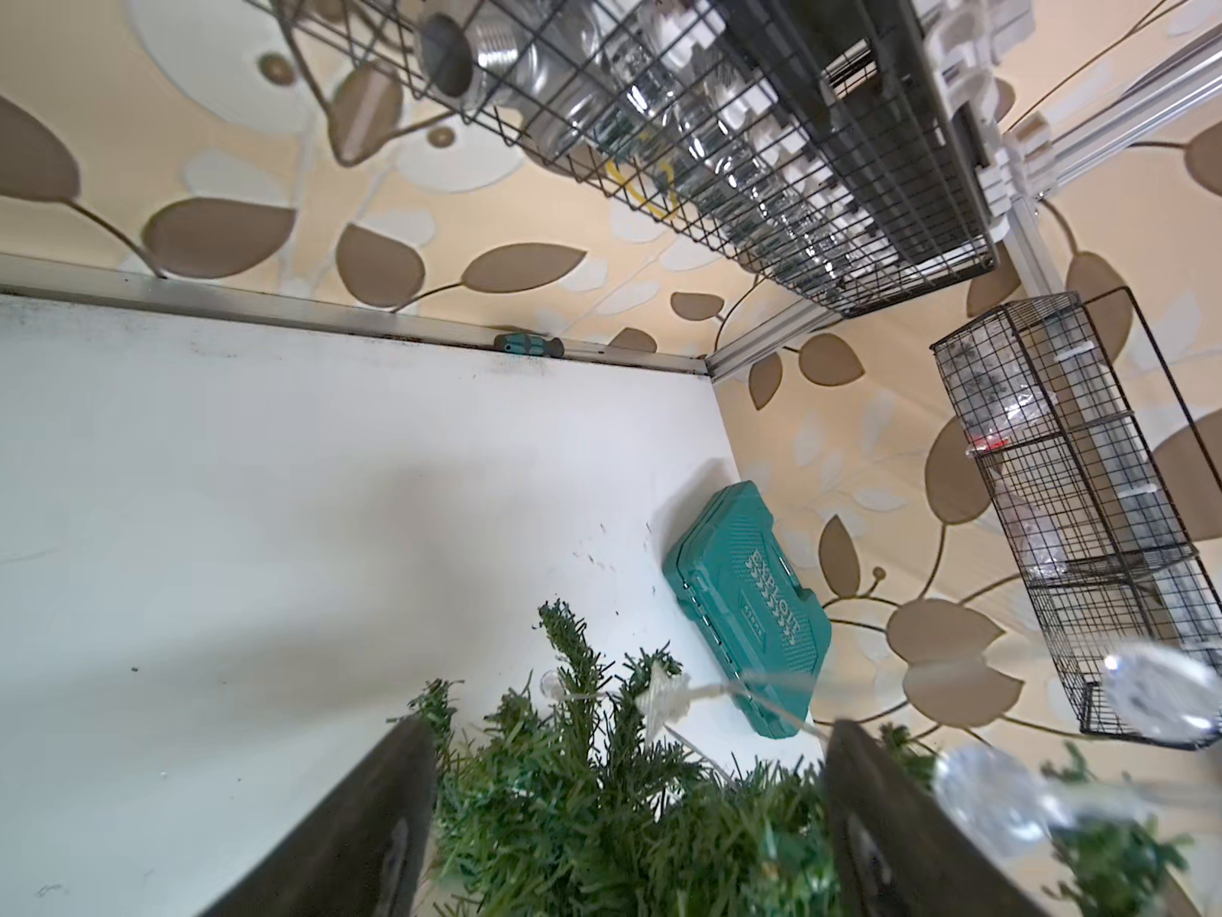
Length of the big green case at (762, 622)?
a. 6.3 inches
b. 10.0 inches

b.

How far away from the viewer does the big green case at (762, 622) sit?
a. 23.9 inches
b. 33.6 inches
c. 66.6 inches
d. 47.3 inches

a.

